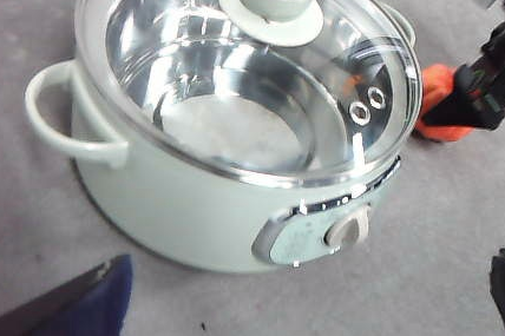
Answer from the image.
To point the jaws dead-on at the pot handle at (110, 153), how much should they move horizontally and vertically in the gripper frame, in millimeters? 119 millimeters to the left, 34 millimeters down
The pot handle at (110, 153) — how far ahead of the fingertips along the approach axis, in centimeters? 18.0 centimeters
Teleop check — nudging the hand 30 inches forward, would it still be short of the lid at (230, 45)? no
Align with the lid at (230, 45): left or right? left
